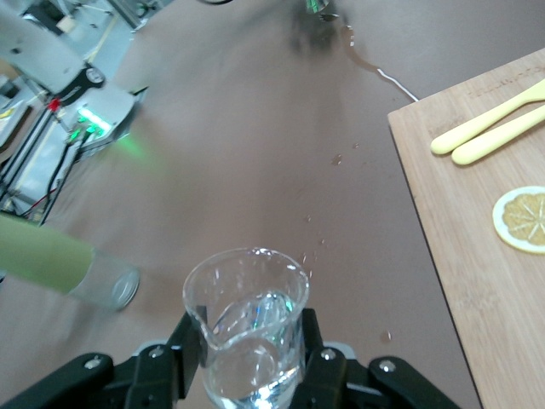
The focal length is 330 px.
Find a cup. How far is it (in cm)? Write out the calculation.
Pixel: (43, 256)
Edge pixels: (56, 289), (73, 238)
Size in pixels = √((73 − 56)² + (289 − 238)²) = 54 px
Physical size ≈ 6.9 cm
Distance from the camera = focal length × physical size / size in pixels = 330 × 6.9 / 54 = 42.2 cm
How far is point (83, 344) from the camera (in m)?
0.499
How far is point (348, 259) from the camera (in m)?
0.346
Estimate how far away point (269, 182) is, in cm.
46.9
